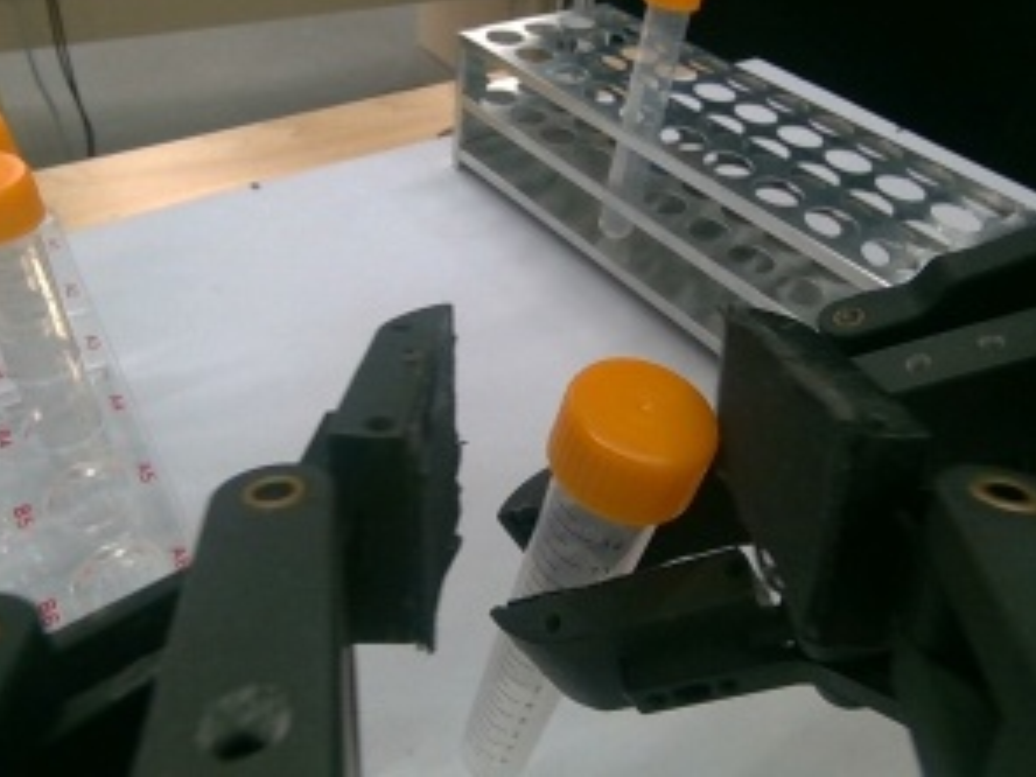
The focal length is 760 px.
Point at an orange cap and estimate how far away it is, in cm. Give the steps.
Position in the image: (631, 442)
Edges: (595, 512), (667, 368)
Size in the image = sqrt((667 - 595)^2 + (512 - 368)^2) = 161 px
Real size ≈ 2.1 cm
Depth = focal length * real size / size in the image = 760 * 2.1 / 161 = 9.9 cm
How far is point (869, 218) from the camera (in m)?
0.268
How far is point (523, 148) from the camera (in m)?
0.382
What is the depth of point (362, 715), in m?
0.199
